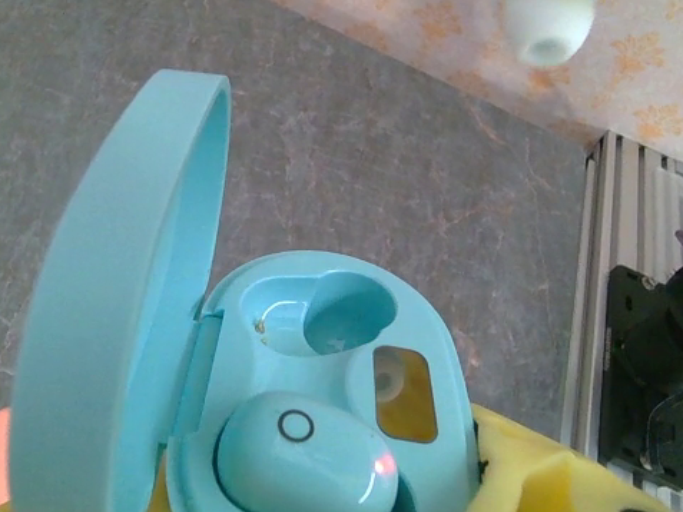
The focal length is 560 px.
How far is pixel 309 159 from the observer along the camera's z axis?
1.741 feet

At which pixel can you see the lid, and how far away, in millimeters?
(119, 323), 45 millimeters

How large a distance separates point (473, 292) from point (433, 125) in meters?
0.206

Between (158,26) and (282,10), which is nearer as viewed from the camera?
(158,26)

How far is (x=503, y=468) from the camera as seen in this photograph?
7.1cm

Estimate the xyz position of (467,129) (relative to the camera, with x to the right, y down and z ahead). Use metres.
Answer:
(0.138, -0.140, 0.622)

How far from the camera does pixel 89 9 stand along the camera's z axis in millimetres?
559

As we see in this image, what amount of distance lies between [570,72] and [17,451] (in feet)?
2.351

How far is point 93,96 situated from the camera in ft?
1.632

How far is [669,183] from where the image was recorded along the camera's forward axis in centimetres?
66.9

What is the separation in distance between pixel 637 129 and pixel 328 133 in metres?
0.392

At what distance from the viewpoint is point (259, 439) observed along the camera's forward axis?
64mm

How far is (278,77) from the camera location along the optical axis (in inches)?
22.90

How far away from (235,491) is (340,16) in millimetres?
715

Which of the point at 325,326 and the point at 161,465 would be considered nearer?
the point at 161,465

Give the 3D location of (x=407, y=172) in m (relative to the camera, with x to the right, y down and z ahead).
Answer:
(0.065, -0.083, 0.558)

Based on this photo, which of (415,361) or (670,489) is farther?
(670,489)

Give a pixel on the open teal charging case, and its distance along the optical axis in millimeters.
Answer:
[334, 366], 80 millimeters

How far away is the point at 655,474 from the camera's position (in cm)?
44.6
